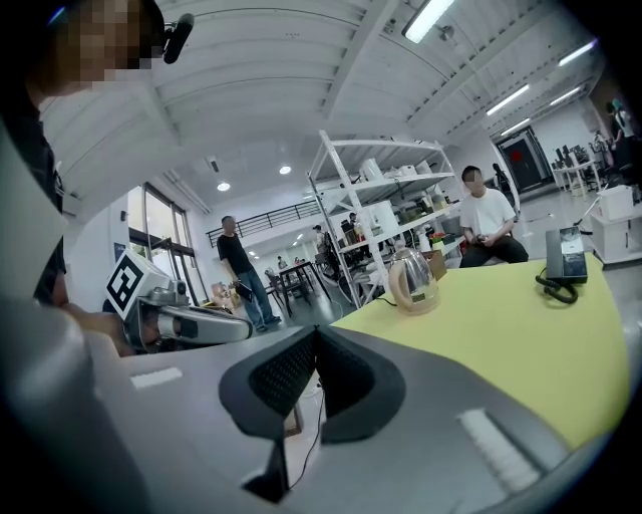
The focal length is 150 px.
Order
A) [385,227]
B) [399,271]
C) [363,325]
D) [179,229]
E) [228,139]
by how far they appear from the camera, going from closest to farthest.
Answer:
[399,271], [363,325], [385,227], [228,139], [179,229]

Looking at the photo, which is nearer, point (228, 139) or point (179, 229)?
point (228, 139)

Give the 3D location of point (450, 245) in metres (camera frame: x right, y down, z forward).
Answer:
(1.432, -0.071, 1.345)

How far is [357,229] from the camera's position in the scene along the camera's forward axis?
1366mm

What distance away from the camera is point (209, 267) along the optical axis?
558.2 centimetres

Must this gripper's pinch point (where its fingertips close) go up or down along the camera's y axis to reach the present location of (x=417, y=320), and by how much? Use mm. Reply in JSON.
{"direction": "down", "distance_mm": 157}

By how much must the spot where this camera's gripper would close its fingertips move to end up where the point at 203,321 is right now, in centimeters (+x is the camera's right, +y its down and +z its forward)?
(-11.2, 1.9, 2.0)

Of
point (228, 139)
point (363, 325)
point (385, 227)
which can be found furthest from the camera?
point (228, 139)

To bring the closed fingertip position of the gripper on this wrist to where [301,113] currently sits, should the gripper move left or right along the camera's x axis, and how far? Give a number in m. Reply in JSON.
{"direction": "left", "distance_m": 0.217}

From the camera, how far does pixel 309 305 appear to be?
263.1 centimetres

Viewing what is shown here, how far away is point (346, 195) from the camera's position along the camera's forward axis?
1.205 meters

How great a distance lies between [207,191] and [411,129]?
7.040m

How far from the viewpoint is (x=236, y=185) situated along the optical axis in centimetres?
567.6

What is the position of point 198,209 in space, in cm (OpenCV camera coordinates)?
(-540.6, -191.8, 567.6)

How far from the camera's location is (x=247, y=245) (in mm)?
6282

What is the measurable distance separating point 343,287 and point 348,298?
0.182m

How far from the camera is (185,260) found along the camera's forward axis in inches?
169.21

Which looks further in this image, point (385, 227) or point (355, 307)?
point (355, 307)

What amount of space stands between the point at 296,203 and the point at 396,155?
5775 millimetres

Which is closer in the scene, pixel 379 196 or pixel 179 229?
pixel 379 196

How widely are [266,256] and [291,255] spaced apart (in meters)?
1.101

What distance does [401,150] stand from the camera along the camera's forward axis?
4.846 ft

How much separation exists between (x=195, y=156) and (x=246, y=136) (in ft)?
2.149

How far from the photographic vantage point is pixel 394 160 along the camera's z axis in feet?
5.639

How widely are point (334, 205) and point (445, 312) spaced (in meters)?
1.262

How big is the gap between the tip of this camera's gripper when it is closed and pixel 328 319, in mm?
1834

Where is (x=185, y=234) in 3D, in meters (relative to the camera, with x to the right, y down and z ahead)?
(-5.373, -0.708, 4.967)
